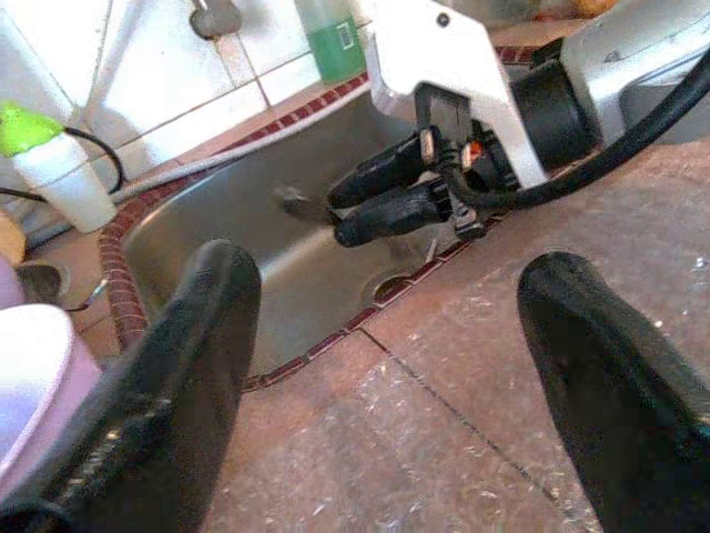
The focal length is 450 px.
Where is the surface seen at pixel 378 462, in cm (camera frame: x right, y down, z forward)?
(0.7, 6.4, 14.6)

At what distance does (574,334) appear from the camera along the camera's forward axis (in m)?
0.080

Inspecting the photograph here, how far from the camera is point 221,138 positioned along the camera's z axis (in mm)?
511

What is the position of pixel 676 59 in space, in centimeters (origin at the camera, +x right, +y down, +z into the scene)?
(11.2, -7.3, 15.6)

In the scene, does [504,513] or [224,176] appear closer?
[504,513]

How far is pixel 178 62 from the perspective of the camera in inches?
18.92

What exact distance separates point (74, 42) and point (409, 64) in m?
0.419

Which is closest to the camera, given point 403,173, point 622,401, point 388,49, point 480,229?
point 622,401

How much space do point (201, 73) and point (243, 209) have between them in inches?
6.48

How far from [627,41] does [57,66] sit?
481 millimetres

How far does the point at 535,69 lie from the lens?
0.195 meters

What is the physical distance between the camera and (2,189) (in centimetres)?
42.6

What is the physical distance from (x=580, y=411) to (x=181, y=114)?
52.1 cm

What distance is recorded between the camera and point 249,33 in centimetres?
50.9

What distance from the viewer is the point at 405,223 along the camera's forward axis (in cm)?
20.5

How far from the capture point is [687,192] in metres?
0.192

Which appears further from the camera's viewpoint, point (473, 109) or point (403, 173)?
point (403, 173)

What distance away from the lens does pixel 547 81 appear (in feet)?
0.607

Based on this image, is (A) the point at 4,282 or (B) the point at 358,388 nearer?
(B) the point at 358,388

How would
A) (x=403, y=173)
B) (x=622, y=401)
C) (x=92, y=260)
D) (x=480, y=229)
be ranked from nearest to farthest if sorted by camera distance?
(x=622, y=401)
(x=480, y=229)
(x=403, y=173)
(x=92, y=260)

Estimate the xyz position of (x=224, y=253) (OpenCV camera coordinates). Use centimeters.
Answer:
(-2.8, -0.3, 9.5)

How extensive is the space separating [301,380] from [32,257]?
1.127 feet
